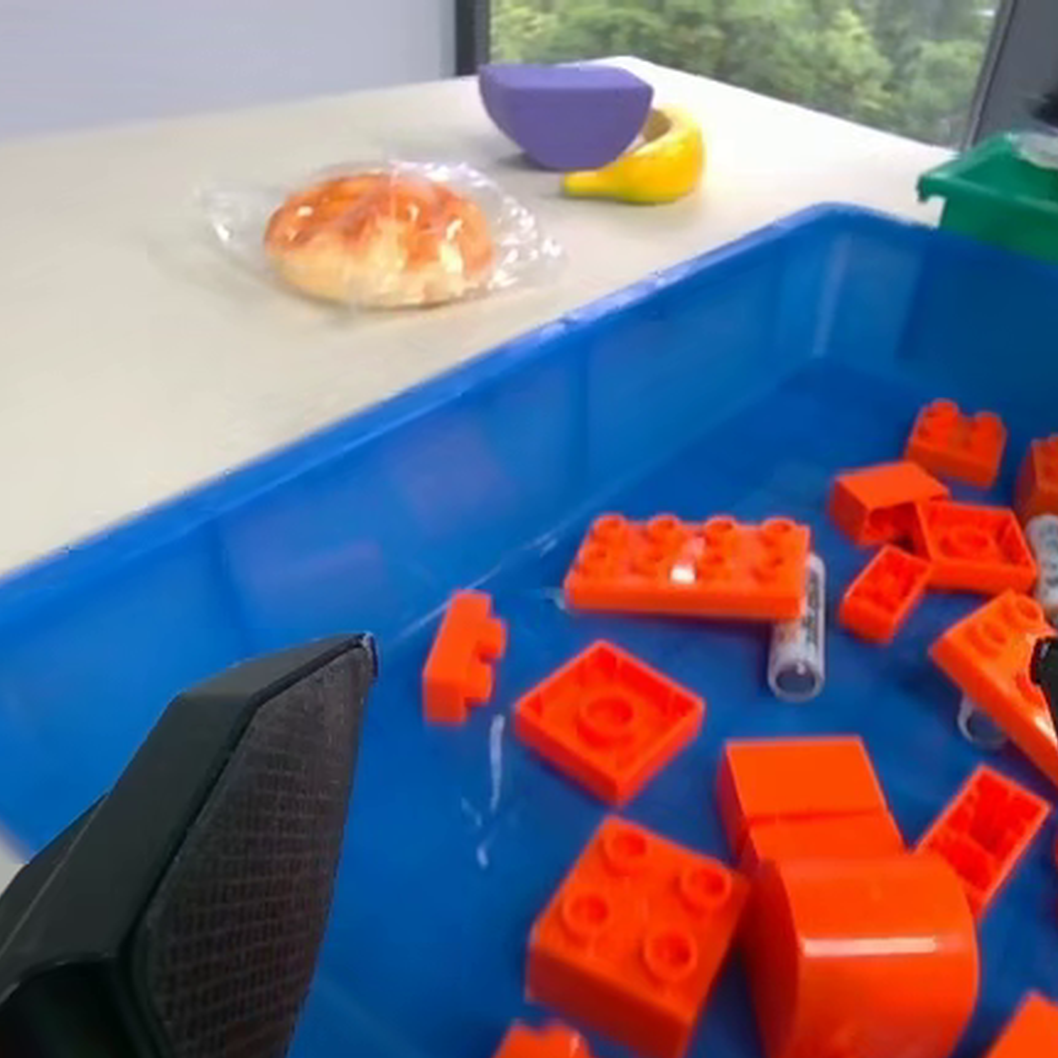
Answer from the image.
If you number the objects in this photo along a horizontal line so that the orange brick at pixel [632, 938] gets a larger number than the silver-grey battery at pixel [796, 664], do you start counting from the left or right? right
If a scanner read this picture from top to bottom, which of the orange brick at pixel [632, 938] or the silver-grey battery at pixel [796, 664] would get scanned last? the orange brick
